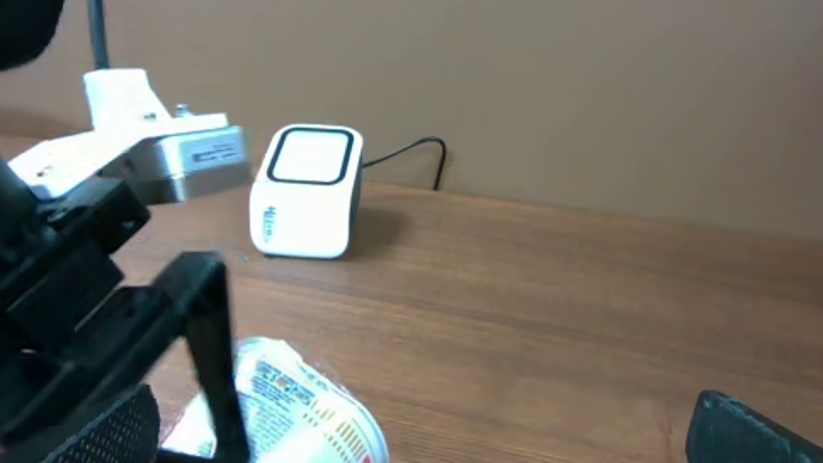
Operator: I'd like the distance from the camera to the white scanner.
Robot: 48.5 cm
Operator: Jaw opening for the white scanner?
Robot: 9.2 cm
